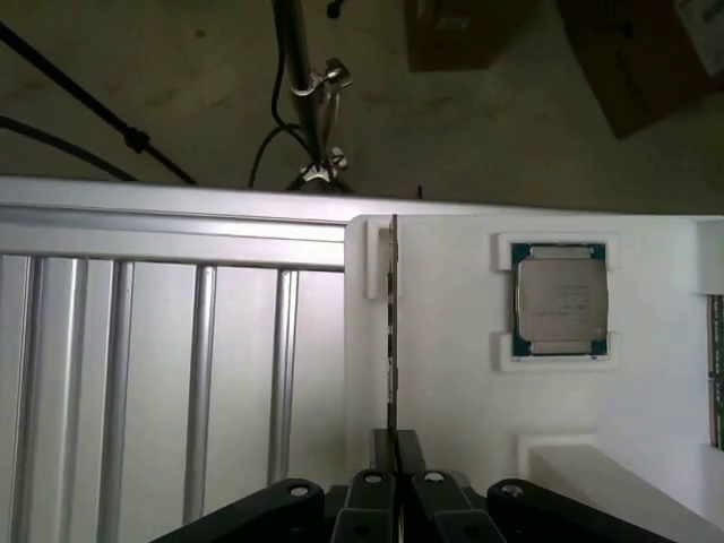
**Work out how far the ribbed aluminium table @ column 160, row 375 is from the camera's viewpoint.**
Roughly 0.212 meters.

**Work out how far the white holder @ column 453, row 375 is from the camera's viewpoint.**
Roughly 0.211 meters.

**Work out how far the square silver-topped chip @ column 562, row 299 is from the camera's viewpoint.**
Roughly 0.202 meters.

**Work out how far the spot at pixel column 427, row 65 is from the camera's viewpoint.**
Roughly 1.069 meters.

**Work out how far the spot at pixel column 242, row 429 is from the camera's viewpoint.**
Roughly 0.213 meters.

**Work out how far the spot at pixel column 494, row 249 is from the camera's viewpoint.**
Roughly 0.209 meters.

